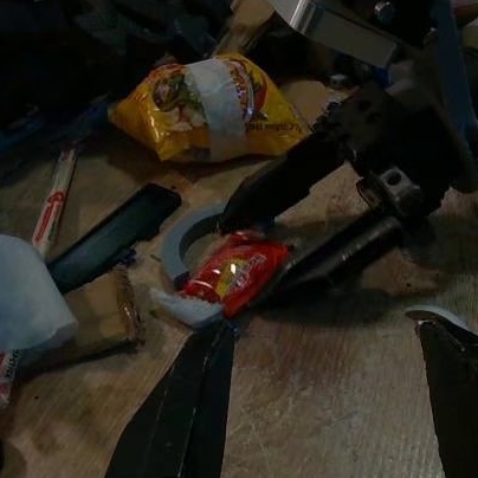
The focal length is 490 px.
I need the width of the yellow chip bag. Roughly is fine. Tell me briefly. Just about 6cm.
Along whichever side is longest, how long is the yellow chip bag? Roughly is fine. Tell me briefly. About 11cm.
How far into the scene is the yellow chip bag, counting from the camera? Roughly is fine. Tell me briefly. The depth is 29cm.
